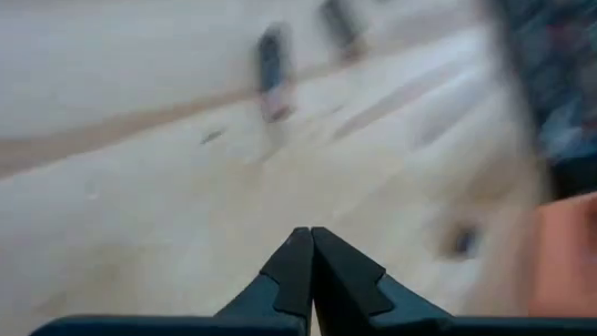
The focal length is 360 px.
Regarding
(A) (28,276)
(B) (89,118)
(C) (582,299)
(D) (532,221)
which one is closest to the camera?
(A) (28,276)

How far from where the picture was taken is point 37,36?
0.134 m

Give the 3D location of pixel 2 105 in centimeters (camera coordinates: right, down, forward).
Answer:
(-10.4, -2.2, 12.2)

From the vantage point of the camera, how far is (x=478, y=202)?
391 millimetres

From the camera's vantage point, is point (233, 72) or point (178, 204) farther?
point (233, 72)

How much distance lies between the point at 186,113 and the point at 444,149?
271 mm

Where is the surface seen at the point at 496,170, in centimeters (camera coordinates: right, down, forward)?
(24.0, 0.3, 44.6)

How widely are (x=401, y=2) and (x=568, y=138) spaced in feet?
1.340

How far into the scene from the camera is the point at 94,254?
0.132m

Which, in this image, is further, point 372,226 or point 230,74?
point 372,226

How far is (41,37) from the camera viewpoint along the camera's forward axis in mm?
135

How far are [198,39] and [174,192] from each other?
8.1 cm

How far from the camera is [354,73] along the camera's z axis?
0.907 feet

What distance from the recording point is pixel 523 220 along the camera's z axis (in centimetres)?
47.8

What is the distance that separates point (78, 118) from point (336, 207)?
153 mm

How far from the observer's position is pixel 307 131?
228mm

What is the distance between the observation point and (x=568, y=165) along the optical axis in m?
0.566

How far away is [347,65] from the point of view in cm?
27.2

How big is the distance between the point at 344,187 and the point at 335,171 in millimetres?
13

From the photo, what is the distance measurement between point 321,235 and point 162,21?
0.136m

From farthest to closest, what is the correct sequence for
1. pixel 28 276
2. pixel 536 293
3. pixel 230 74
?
pixel 536 293
pixel 230 74
pixel 28 276

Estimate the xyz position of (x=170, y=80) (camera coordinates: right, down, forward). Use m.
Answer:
(-0.061, -0.042, 0.169)

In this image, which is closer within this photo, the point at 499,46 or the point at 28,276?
the point at 28,276
